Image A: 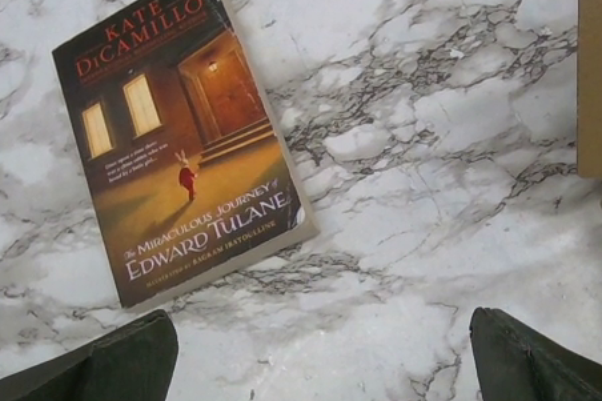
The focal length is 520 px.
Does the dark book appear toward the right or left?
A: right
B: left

B

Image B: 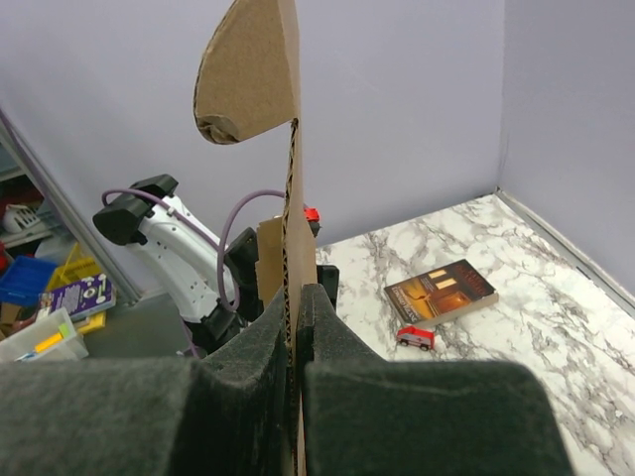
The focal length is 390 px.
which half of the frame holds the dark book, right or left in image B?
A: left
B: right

B

